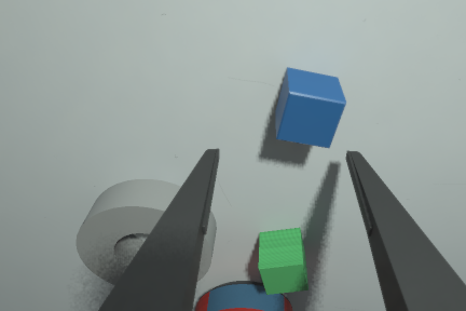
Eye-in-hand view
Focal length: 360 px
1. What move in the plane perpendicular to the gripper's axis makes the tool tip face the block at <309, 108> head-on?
Roughly 0.9cm right and 2.9cm up.
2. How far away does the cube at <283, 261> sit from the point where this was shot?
It's about 19.1cm away.
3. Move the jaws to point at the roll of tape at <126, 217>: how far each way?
Shift 7.6cm left and 3.5cm down.
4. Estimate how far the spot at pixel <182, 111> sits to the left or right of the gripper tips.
Estimate: 4.6cm left.
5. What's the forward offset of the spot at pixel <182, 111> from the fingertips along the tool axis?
About 1.5cm, forward only.
